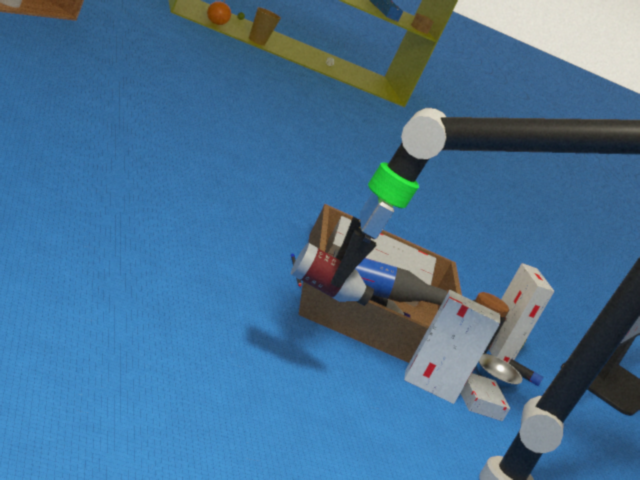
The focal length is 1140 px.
Q: the depth at the battery near (526, 372)? Tell me briefly.
A: Maybe 218 cm.
Q: Give the depth of the box near (521, 311) relative to the camera. Tell me briefly.
A: About 217 cm from the camera.
Q: Point (477, 126) is how far from the camera? Tell me briefly.
A: That's 161 cm.
Q: Find how much deeper point (14, 128) is than point (504, 473) in this image. Tell me briefly.
A: Point (14, 128) sits 45 cm further back.
Q: What's the 3D distance the box near (521, 311) to the battery near (526, 372)? Tell me briefly.
A: I get 12 cm.
Q: Is point (555, 479) less than 82 cm out from the lens? True or false?
A: False.
Q: From the camera, how far is point (379, 297)? Tell me briefly.
A: Estimated at 209 cm.
Q: Roughly how much farther back than point (463, 314) is point (513, 345)? Tell me briefly.
A: Estimated 30 cm.
